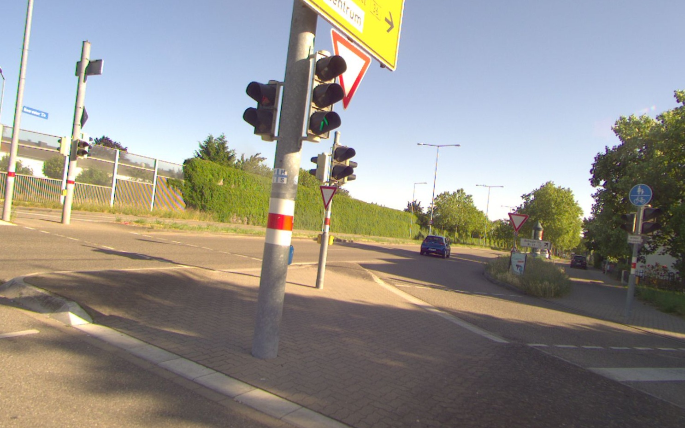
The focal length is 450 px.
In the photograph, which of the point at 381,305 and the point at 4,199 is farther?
the point at 4,199

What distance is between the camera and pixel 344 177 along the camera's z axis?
387 inches

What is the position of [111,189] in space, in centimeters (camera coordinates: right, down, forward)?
(-1897, -197, 3833)

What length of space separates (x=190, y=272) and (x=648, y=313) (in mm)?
13249

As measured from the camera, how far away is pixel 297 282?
10.4 m

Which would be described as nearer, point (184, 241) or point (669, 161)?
point (184, 241)

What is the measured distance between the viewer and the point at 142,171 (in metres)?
49.2

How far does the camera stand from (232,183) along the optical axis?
1973 inches

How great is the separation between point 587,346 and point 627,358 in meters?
0.67

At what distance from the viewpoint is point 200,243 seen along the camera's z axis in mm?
16820

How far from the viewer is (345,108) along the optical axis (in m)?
4.99

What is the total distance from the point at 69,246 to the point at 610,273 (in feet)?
151

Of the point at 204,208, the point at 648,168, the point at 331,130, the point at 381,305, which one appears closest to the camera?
the point at 331,130

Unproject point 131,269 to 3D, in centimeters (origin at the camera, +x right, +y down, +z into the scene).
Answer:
(-426, 109, 935)

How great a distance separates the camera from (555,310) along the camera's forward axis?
12230 mm

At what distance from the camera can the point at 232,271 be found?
10.9 metres

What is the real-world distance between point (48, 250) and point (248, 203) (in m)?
41.0

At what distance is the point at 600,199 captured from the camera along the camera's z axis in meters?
27.3

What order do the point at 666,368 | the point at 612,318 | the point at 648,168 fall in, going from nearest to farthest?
1. the point at 666,368
2. the point at 612,318
3. the point at 648,168

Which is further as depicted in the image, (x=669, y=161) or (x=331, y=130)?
(x=669, y=161)

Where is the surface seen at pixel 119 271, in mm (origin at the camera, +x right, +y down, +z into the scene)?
(-3869, 971, 8044)

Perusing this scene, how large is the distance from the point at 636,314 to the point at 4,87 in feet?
126

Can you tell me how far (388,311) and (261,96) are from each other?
489cm
